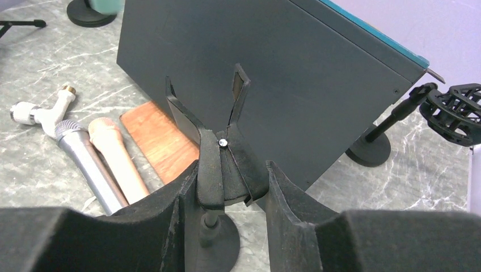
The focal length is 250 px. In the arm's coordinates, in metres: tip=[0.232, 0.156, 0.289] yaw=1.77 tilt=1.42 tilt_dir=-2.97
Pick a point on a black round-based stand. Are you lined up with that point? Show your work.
Black round-based stand: pixel (218, 164)
Going straight down, the gripper lands at: (235, 165)
Error right in the image ≈ -0.011 m
Error up in the image ≈ -0.008 m
Image right, in the arm's axes = (cos(yaw), sin(yaw)) = (cos(1.77), sin(1.77)) = (-0.198, 0.980)
Image up, in the arm's axes = (-sin(yaw), cos(yaw)) = (-0.980, -0.198)
Move = error right × image right + error up × image up = -0.011 × (-0.198, 0.980) + (-0.008) × (-0.980, -0.198) = (0.010, -0.009) m
Goal = tip + move = (0.232, 0.156) + (0.010, -0.009) = (0.242, 0.147) m
Distance to move = √(0.010² + (-0.009)²) = 0.013 m
Lined up (within 0.02 m)? 0.013 < 0.02, so yes
